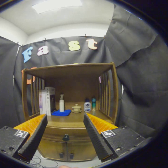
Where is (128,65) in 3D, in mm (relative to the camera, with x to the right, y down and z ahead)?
(618, -274, 850)

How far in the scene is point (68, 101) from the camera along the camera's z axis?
2.567 feet

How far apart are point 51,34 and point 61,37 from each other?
715mm

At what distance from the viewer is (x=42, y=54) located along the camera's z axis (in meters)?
1.137

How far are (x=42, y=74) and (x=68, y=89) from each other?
0.360 m

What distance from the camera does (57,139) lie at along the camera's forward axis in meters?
0.310

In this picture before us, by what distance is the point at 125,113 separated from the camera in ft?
2.903

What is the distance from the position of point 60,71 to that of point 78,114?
1.455ft

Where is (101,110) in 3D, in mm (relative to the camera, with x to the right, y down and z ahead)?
(171, 279, 648)

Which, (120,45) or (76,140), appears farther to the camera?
(120,45)

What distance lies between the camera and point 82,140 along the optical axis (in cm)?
32.8

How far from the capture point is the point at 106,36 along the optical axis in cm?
116.6

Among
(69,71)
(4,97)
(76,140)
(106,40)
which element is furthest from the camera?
(106,40)

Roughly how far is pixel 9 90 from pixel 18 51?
1029 millimetres

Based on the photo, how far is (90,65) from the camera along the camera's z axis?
406mm

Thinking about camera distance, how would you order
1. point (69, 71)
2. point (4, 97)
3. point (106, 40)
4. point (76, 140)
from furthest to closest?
1. point (106, 40)
2. point (4, 97)
3. point (69, 71)
4. point (76, 140)

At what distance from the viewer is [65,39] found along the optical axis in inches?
48.79

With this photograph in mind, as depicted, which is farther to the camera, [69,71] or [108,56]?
[108,56]

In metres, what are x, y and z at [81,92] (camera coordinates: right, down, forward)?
(-0.023, 0.100, 0.814)

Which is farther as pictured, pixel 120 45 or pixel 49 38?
pixel 49 38

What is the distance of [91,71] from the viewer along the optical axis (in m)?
0.529

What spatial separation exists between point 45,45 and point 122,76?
156.3 cm

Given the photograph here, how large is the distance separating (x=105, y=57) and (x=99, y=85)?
0.800 metres
